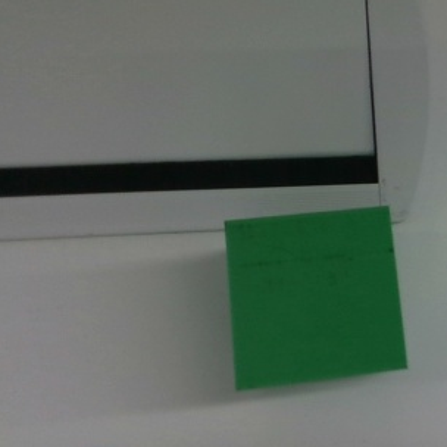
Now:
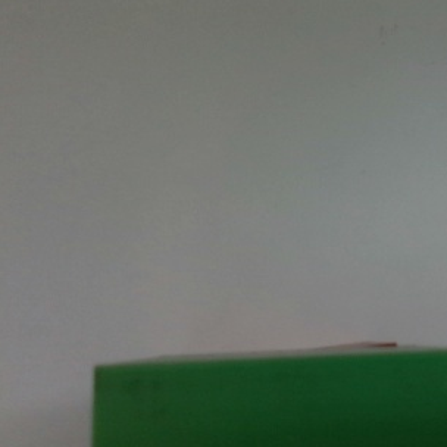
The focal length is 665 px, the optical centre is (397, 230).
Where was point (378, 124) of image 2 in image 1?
out of view
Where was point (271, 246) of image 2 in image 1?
out of view
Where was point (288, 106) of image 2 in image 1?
out of view
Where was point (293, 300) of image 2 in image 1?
out of view
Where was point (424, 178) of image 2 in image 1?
out of view
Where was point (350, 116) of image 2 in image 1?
out of view
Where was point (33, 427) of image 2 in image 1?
out of view
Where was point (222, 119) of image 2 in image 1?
out of view
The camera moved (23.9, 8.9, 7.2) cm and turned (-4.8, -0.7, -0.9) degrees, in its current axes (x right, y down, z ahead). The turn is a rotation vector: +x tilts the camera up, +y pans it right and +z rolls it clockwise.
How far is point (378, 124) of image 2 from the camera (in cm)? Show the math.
In image 1: out of view, so can't triangulate
Depth ~ 17.9 cm
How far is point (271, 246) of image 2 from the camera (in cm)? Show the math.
In image 1: out of view, so can't triangulate
Depth ~ 17.8 cm
